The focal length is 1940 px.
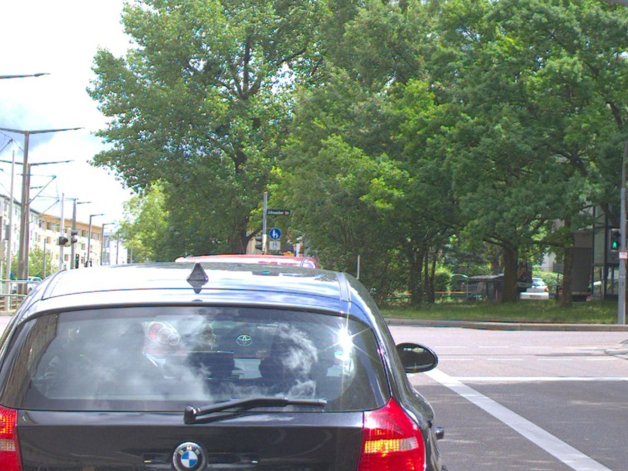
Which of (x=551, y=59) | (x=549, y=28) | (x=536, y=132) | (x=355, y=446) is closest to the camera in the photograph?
(x=355, y=446)

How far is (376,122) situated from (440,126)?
593cm

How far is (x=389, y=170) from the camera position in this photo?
64.5 m

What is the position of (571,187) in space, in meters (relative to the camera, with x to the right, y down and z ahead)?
(7.46, -1.38, 56.24)

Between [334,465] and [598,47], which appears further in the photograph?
[598,47]

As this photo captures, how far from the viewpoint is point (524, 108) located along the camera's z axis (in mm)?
56179

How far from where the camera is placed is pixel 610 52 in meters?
57.3

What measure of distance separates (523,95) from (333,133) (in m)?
15.5

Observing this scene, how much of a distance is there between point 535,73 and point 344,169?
12388 millimetres

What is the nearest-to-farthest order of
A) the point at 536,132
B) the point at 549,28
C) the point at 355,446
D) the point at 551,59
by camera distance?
1. the point at 355,446
2. the point at 536,132
3. the point at 549,28
4. the point at 551,59

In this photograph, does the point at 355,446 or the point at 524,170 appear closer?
the point at 355,446

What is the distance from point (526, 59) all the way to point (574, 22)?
148 inches

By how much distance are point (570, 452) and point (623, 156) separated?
135 ft

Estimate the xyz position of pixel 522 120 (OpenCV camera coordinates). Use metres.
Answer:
(6.02, -3.31, 55.87)

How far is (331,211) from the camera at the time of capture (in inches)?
2878

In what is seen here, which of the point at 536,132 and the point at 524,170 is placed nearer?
the point at 536,132

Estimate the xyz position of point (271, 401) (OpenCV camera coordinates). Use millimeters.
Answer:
(-128, 494, 5775)

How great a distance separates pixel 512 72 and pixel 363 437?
53419 millimetres

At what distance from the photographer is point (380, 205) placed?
68305 millimetres

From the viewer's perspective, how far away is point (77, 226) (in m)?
65.9

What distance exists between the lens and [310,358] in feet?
23.2

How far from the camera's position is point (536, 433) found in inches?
636

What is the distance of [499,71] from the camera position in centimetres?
5964
